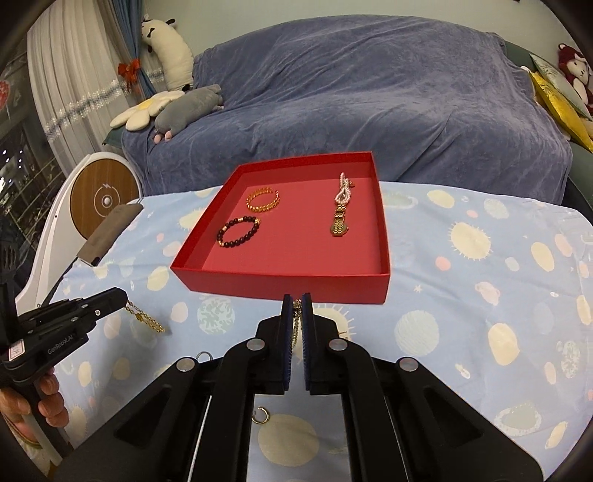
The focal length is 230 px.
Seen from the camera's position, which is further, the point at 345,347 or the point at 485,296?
the point at 485,296

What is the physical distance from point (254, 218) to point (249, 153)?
58.6cm

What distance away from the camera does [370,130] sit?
655 millimetres

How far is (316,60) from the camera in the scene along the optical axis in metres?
0.859

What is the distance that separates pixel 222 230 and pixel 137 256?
18.8 cm

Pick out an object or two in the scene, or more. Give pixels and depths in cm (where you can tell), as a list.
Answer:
- gold strap [339, 224]: 29.3 cm
- gold bracelet [263, 200]
- dark bead bracelet [239, 231]

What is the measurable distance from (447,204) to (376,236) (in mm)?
140

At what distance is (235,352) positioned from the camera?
73 mm

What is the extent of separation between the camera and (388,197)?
1.061 feet

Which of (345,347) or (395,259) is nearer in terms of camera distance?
(345,347)

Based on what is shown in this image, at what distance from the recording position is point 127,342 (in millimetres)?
226

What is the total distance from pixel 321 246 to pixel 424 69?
1095mm

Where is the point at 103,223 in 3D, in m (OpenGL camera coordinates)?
(-0.545, 0.050, -0.472)

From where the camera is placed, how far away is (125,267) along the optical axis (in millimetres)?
333

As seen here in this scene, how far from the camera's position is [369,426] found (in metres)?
0.042

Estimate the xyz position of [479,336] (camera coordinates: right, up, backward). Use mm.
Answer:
(179, -93, -155)

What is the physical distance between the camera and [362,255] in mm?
258

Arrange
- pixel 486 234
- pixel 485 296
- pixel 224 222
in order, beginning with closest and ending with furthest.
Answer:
1. pixel 485 296
2. pixel 486 234
3. pixel 224 222
